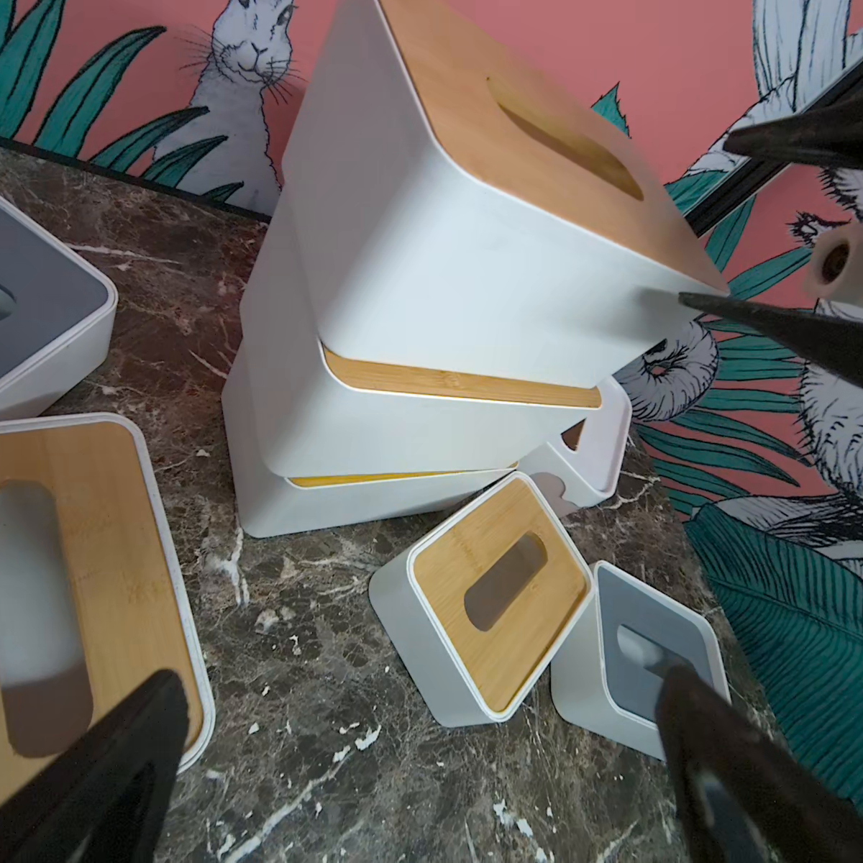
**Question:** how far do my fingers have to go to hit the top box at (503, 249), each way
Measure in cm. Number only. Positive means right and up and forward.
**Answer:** [3.2, 6.0, 12.3]

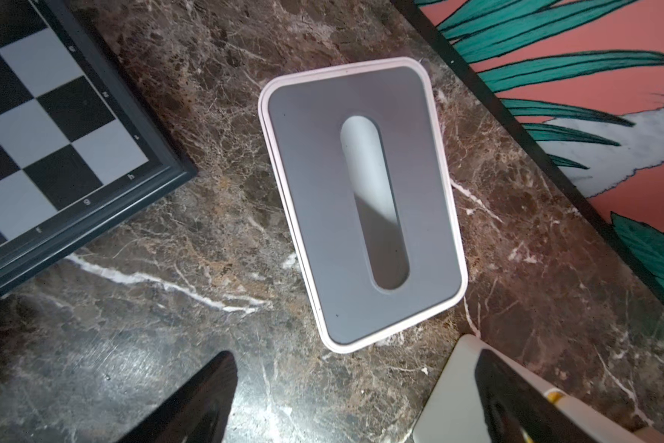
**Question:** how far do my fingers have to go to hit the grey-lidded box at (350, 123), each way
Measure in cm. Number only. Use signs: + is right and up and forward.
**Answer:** [-0.2, 6.4, 12.8]

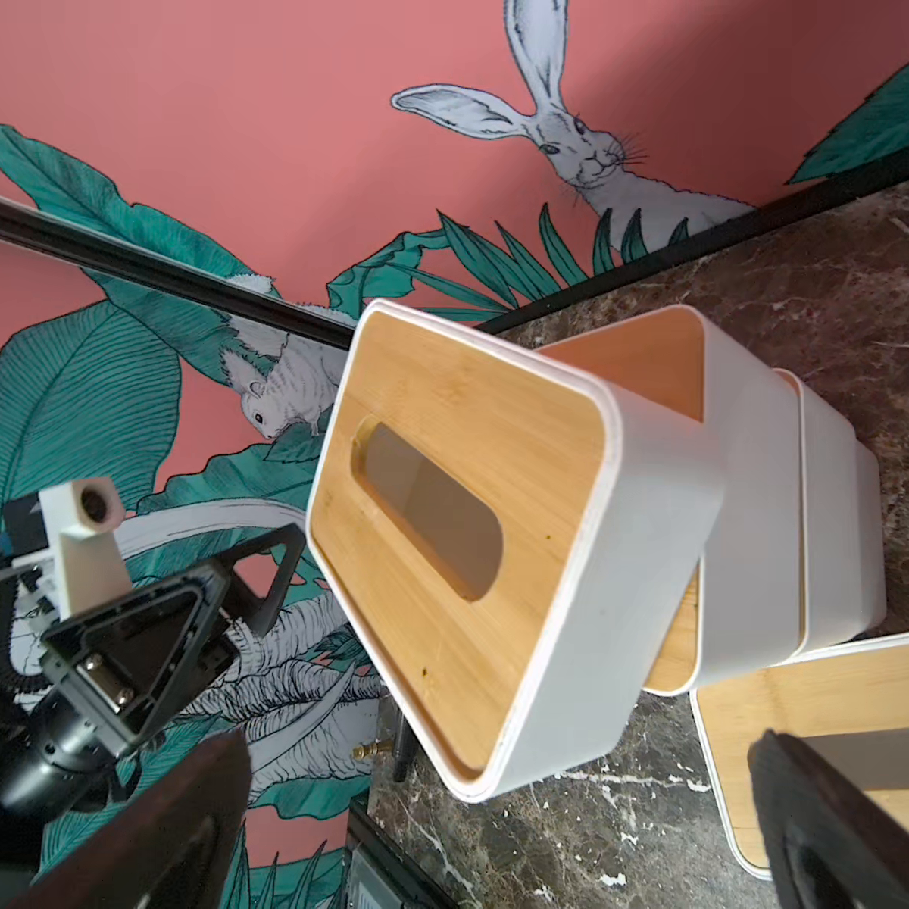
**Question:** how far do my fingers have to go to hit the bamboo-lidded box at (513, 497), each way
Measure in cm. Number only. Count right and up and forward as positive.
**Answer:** [0.5, 1.3, 6.8]

